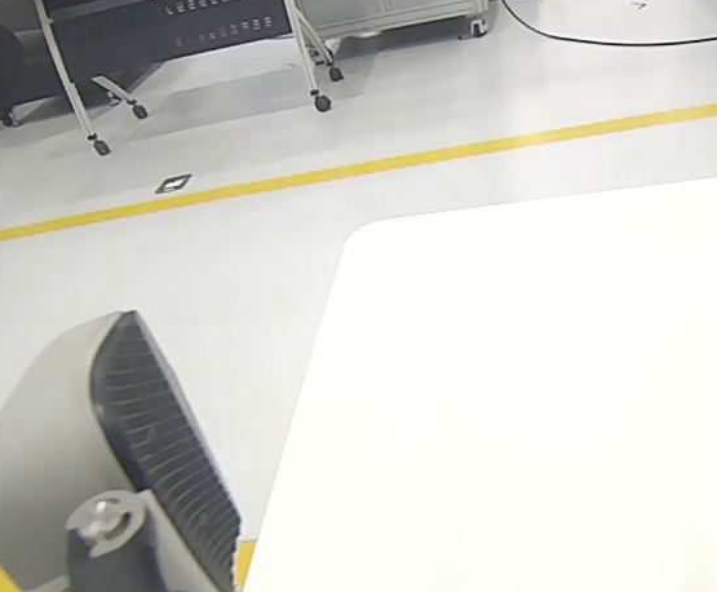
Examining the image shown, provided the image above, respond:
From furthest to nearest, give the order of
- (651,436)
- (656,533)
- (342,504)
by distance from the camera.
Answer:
1. (342,504)
2. (651,436)
3. (656,533)

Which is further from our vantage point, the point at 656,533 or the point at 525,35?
the point at 525,35

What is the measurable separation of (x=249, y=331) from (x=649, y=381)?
1380 millimetres

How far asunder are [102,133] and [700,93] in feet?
8.143

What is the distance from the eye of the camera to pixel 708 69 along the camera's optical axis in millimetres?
2053

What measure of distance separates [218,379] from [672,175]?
1.329m

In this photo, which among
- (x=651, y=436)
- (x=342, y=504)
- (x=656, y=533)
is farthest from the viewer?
(x=342, y=504)

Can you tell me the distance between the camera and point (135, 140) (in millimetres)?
2836

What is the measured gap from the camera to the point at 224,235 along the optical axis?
202.3 centimetres

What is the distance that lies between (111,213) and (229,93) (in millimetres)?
927

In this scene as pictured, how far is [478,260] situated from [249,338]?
1223 mm

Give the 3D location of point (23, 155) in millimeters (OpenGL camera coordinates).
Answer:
(-1451, 610, -3067)

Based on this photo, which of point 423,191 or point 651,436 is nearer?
point 651,436

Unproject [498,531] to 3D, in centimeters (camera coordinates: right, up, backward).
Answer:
(6.7, -11.7, -29.3)

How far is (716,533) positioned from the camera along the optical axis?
25.3 cm

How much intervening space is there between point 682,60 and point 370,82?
4.117 feet

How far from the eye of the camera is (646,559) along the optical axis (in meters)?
0.257

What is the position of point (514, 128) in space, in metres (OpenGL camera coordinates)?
(0.525, 0.572, -2.080)

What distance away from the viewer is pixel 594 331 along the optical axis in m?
0.366

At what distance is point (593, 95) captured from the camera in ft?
6.951

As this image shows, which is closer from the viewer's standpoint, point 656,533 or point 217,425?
point 656,533

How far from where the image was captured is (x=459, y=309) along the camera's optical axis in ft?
1.370

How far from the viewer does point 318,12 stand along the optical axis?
295.2 cm
